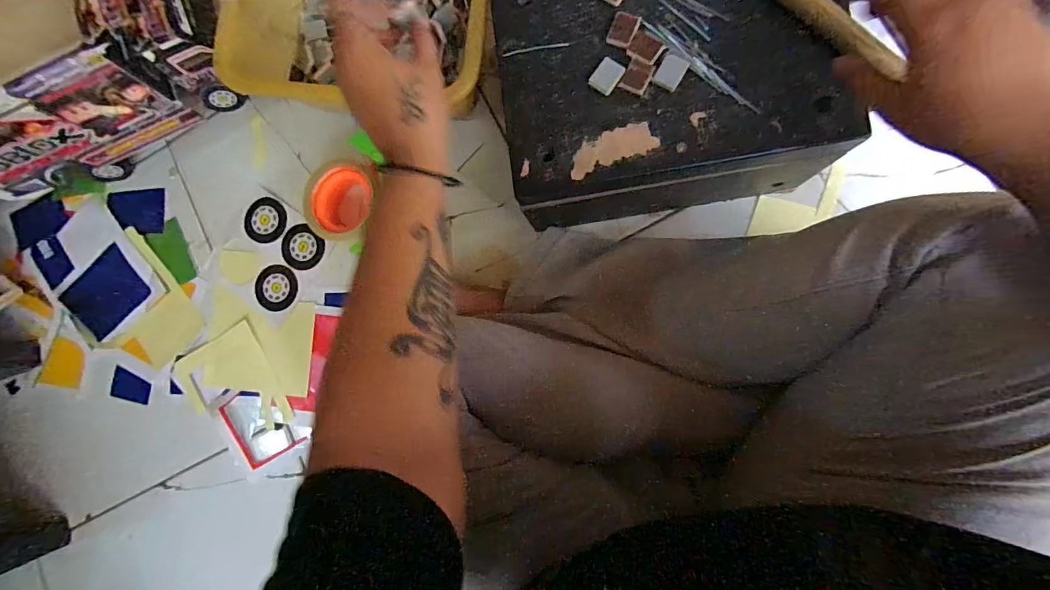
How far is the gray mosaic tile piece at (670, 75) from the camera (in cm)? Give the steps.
Opposite edges: (680, 56), (661, 87)
True span ≈ 2.9 cm
Span in pixels = √((680 − 661)² + (87 − 56)²) = 36 px
Focal length ≈ 440 px
Distance from the camera = focal length × true span ÷ span in pixels = 440 × 2.9 ÷ 36 = 35.4 cm
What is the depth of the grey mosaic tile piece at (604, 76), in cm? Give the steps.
Opposite edges: (616, 61), (597, 91)
True span ≈ 2.9 cm
Span in pixels = √((616 − 597)² + (91 − 61)²) = 36 px
Distance from the camera = focal length × true span ÷ span in pixels = 440 × 2.9 ÷ 36 = 35.4 cm
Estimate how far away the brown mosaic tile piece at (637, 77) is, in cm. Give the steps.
Opposite edges: (644, 62), (629, 92)
True span ≈ 2.7 cm
Span in pixels = √((644 − 629)² + (92 − 62)²) = 34 px
Distance from the camera = focal length × true span ÷ span in pixels = 440 × 2.7 ÷ 34 = 34.9 cm
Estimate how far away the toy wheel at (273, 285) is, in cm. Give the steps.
Opposite edges: (276, 264), (276, 312)
True span ≈ 6.0 cm
Span in pixels = 312 − 264 = 48 px
Distance from the camera = focal length × true span ÷ span in pixels = 440 × 6.0 ÷ 48 = 55.0 cm
